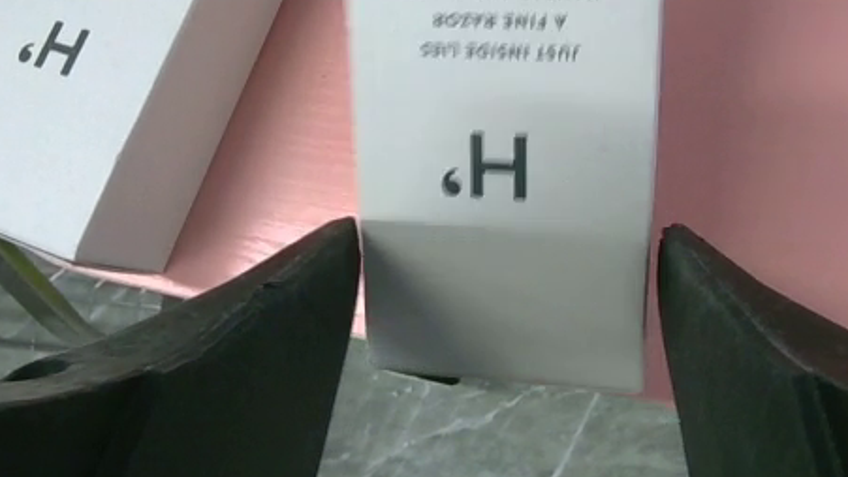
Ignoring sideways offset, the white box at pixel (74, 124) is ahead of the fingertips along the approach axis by 0.030 m.
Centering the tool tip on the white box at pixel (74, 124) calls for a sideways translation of 0.100 m to the left.
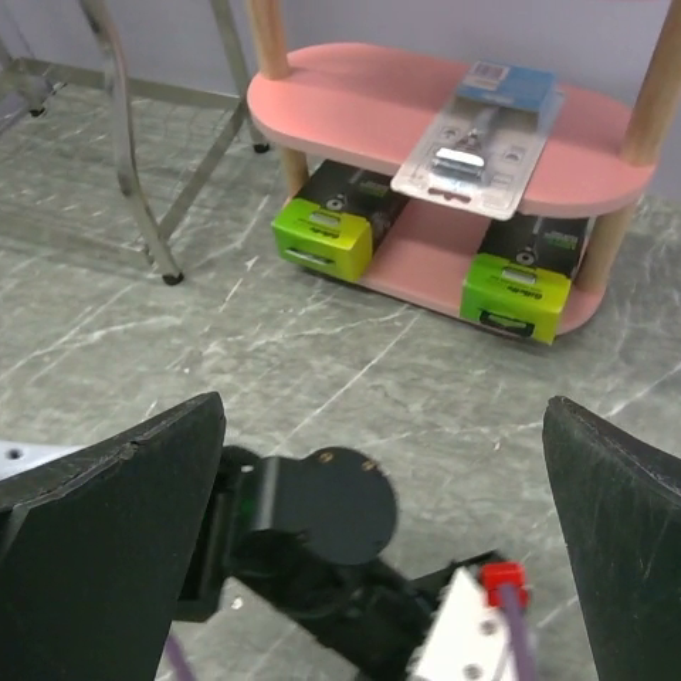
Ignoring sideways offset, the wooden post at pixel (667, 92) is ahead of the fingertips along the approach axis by 0.328 m.
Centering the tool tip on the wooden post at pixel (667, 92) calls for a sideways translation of 0.204 m to the right.
